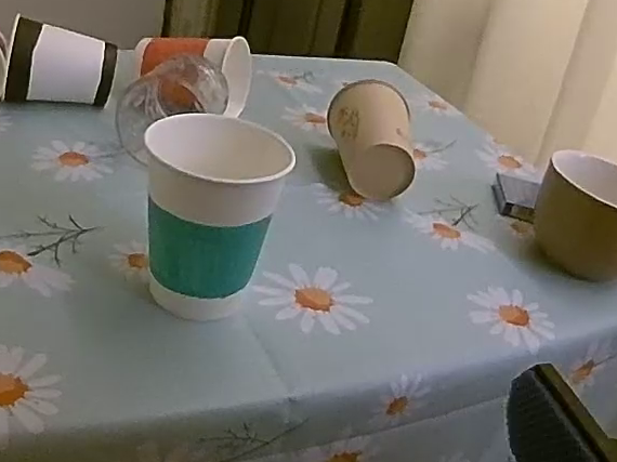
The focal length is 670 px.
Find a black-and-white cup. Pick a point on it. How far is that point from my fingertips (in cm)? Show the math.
Where the fingertips would meet: pixel (242, 362), depth ≈ 13.1 cm
Black-and-white cup: pixel (58, 63), depth ≈ 52.6 cm
Ahead = object depth - fingertip depth = 52.6 - 13.1 = 39.5 cm
Right of the fingertips ≈ -15.1 cm
Down from the fingertips ≈ -13.7 cm
Total distance = sqrt(ahead^2 + right^2 + down^2) = sqrt(39.5^2 + (-15.1)^2 + (-13.7)^2) = 44.5 cm
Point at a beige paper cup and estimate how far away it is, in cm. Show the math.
Pixel: (370, 137)
Edge pixels: (338, 152), (411, 127)
Apparent span = sqrt((411 - 338)^2 + (152 - 127)^2) = 77 px
Physical span ≈ 5.9 cm
Depth = focal length * physical span / apparent span = 670 * 5.9 / 77 = 51.3 cm
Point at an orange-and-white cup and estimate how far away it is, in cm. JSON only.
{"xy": [238, 73], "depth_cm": 58.1}
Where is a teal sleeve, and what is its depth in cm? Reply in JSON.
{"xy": [214, 222], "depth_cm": 31.2}
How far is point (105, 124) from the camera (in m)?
0.540
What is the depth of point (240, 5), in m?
1.474
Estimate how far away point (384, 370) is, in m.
0.337
